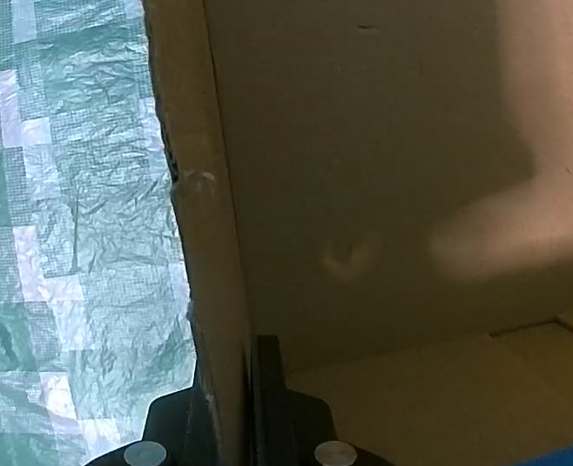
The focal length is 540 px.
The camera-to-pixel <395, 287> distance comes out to 19.7 centimetres.
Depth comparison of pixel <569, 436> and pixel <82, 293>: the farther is pixel <82, 293>.
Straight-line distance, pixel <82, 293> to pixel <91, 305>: 0.6 centimetres.
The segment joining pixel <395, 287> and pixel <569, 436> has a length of 9.0 centimetres.
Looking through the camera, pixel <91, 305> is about 19.1 centimetres away.
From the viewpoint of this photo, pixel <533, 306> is 20.5 centimetres away.
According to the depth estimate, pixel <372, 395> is 17.0 centimetres from the camera.
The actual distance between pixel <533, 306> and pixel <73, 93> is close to 19.9 centimetres.
